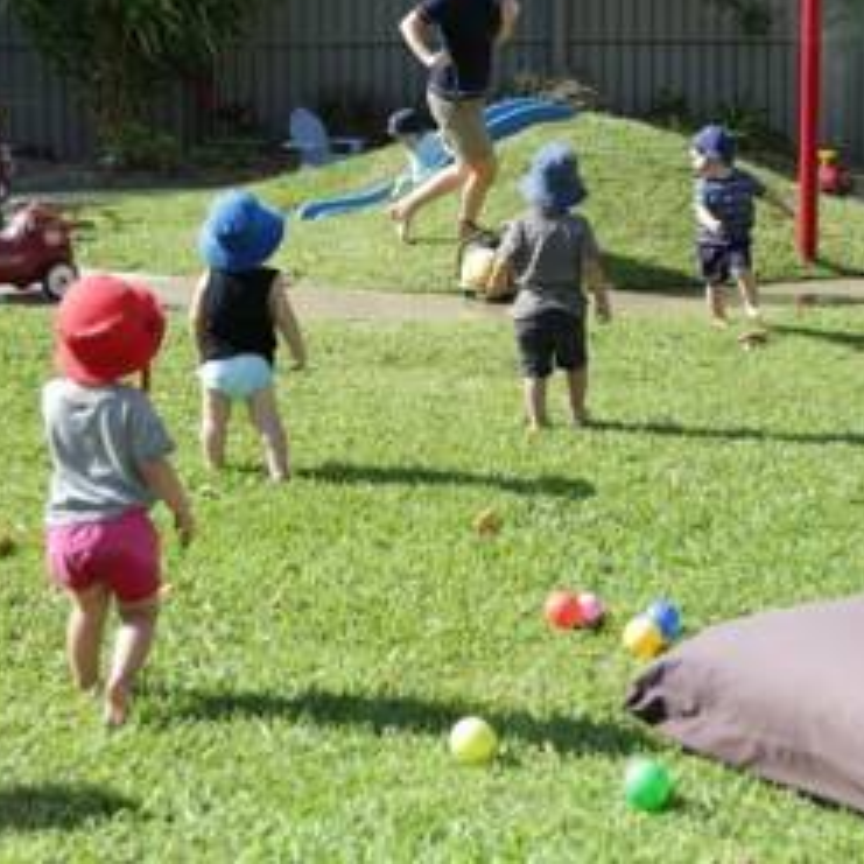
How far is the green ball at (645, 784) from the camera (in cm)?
497.7
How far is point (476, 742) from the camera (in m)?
5.266
